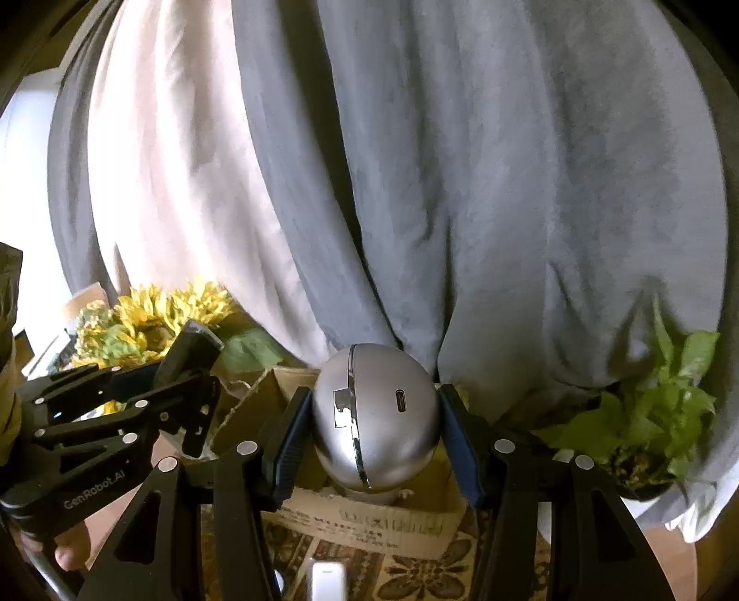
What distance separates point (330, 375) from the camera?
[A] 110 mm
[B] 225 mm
[A]
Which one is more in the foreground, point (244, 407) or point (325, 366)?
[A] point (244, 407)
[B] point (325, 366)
[B]
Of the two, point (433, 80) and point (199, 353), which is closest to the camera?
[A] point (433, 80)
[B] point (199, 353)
[B]
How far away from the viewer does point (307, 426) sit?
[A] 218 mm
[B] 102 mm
[B]
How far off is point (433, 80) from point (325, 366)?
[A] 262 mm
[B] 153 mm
[A]
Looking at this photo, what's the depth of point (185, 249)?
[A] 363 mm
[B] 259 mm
[A]
